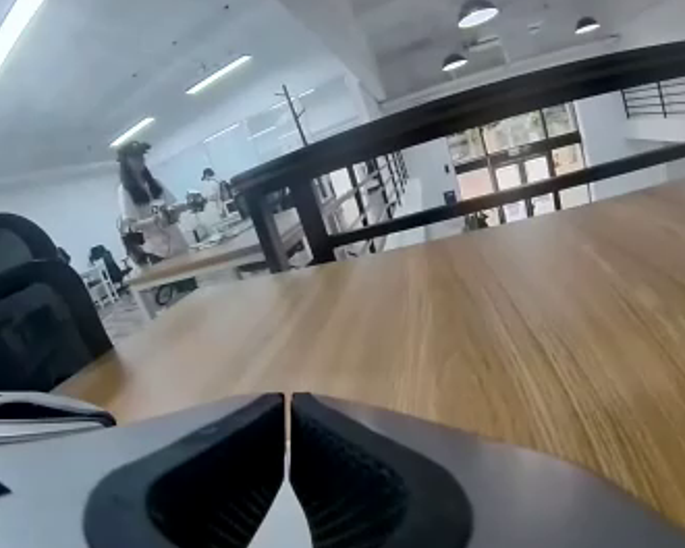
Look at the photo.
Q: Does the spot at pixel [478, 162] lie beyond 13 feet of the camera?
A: yes
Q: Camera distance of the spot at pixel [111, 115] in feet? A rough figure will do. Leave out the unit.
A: 17
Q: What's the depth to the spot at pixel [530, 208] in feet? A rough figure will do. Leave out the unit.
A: 27
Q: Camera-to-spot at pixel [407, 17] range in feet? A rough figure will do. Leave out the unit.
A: 17
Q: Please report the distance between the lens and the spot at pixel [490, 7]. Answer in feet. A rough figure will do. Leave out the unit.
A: 10
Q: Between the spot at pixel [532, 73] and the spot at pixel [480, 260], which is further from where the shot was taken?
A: spot at pixel [532, 73]
